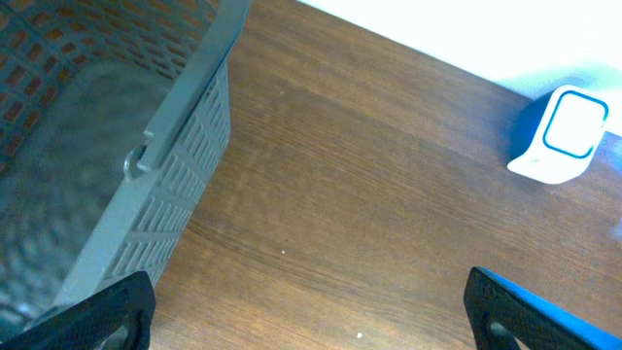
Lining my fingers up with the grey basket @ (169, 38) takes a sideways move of 17 centimetres to the left.
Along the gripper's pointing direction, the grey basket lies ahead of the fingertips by 33 centimetres.
